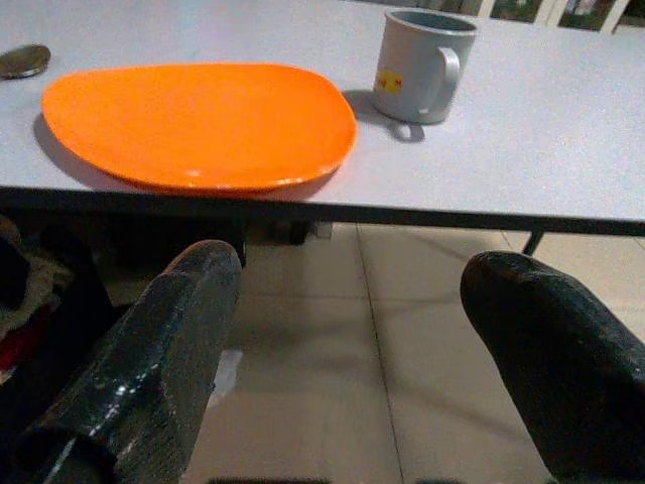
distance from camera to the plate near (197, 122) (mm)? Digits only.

319

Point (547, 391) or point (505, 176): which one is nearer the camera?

point (547, 391)

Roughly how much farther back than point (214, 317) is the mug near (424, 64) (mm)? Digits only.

256

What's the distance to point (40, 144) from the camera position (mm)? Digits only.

277

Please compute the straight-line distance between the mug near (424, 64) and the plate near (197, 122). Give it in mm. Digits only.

191

